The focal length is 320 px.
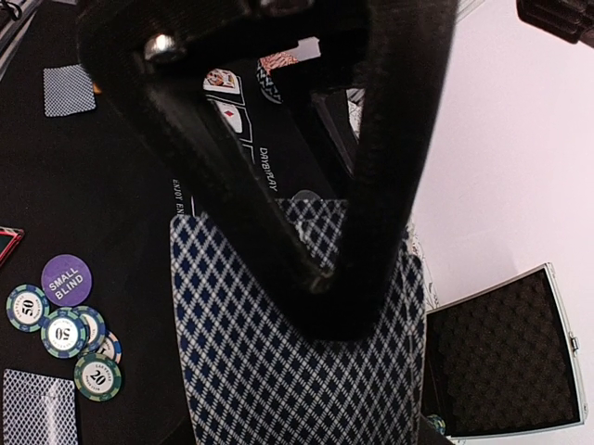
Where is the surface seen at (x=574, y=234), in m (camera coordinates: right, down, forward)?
(0.421, 0.020, 0.354)

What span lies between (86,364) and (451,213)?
1.916ft

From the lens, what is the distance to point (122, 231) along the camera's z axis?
0.27 m

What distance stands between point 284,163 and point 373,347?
15.84 inches

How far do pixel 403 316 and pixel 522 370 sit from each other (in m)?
0.38

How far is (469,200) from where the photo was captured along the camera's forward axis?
0.51 metres

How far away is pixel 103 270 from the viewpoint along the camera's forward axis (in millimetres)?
241

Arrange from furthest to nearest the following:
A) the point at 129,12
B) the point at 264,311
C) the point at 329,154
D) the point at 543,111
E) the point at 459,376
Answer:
the point at 543,111
the point at 459,376
the point at 329,154
the point at 264,311
the point at 129,12

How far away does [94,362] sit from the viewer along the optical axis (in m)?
0.20

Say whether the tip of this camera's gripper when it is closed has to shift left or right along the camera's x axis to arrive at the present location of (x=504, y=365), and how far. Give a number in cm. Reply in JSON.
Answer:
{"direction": "right", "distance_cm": 26.1}

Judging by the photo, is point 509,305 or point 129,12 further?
point 509,305

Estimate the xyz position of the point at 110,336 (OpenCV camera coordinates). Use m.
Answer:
(-0.157, 0.096, 0.220)

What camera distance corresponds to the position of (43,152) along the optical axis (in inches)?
9.45

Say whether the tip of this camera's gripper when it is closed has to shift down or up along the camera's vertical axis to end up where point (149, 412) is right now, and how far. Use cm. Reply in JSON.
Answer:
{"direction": "down", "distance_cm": 10.7}

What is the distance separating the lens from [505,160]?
0.46 m

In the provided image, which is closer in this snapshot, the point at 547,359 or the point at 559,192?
the point at 547,359

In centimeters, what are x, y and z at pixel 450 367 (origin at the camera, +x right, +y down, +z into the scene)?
(21.8, 21.1, 38.6)

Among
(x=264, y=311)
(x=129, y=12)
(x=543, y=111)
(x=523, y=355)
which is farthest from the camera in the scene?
(x=543, y=111)

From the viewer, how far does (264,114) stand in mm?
469

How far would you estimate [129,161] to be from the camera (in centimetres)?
30.0

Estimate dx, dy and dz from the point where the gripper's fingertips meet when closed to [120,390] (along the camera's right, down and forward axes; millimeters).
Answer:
(-147, 86, 110)

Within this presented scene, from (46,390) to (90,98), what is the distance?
0.997ft

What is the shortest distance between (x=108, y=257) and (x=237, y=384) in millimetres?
251

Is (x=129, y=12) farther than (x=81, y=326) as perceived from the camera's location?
No

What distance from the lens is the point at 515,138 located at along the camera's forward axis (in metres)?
0.44

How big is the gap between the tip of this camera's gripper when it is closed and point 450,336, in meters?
0.39

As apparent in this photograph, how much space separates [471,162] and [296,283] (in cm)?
56.7
